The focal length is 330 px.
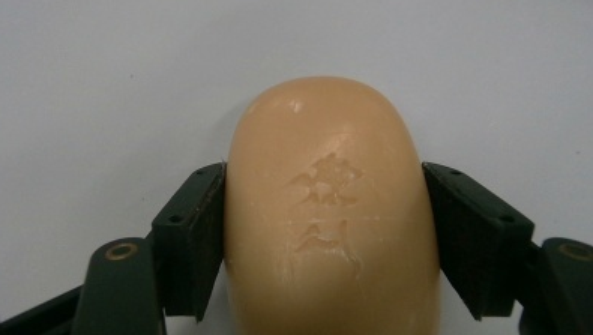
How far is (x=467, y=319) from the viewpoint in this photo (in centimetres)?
10.1

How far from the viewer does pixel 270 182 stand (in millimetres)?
81

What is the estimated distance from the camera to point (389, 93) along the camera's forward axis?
0.130 m

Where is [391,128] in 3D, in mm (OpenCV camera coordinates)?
(26, -11, 91)

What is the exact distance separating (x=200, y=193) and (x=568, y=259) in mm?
77

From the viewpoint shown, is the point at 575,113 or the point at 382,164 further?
the point at 575,113

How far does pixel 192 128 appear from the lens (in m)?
0.124

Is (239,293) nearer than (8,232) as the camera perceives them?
Yes

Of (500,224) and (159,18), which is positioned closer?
(500,224)

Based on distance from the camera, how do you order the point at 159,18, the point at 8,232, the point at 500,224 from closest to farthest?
the point at 500,224 < the point at 8,232 < the point at 159,18

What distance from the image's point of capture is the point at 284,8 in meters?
0.143

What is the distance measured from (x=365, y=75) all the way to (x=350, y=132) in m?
0.056

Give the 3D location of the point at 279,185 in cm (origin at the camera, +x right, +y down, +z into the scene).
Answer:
(-0.4, 0.4, 8.0)

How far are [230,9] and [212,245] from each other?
0.110 metres

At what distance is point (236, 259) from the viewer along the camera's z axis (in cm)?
7.9

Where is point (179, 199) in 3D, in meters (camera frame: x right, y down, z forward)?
(-0.028, 0.007, 0.077)

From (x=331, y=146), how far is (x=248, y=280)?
0.038 m

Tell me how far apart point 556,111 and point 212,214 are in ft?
0.441

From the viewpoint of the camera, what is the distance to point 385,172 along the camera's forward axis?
8.2 cm

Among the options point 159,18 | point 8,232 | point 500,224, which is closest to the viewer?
point 500,224

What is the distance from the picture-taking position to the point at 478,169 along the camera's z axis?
11.9 centimetres

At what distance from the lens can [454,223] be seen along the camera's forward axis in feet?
0.263

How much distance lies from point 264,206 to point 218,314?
0.035 metres
